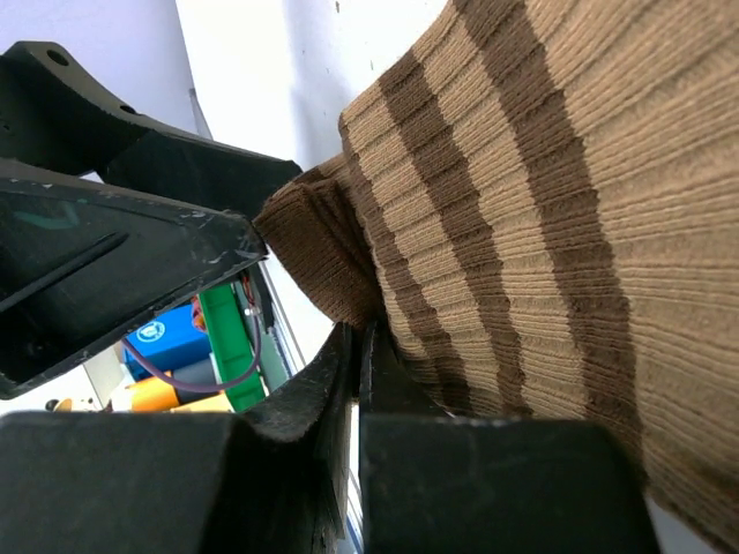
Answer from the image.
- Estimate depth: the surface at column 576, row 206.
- about 62mm
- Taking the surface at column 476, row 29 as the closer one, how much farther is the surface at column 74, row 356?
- about 61mm
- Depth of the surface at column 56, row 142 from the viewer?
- about 175mm
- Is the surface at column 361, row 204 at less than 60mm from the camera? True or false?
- false
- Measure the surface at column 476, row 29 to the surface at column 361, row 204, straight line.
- about 50mm
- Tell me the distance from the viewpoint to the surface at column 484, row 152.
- about 75mm
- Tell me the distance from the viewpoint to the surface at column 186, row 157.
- about 174mm
